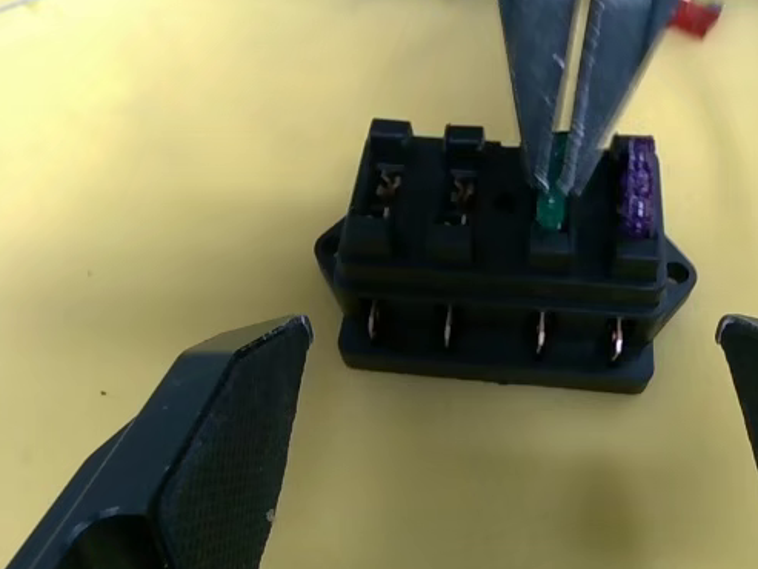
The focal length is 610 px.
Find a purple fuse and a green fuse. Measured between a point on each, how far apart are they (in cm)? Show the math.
Purple fuse: pixel (635, 209), depth ≈ 10.3 cm
Green fuse: pixel (551, 206), depth ≈ 10.2 cm
Difference across the image ≈ 1.4 cm
Depth difference = 10.3 - 10.2 = 0.1 cm
Straight-line distance = sqrt(difference across the image^2 + depth difference^2) = sqrt(1.4^2 + 0.1^2) = 1.4 cm
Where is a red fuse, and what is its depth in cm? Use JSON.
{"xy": [694, 17], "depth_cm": 17.4}
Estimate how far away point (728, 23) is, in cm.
17.6
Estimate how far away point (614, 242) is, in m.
0.105
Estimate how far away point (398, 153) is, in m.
0.118
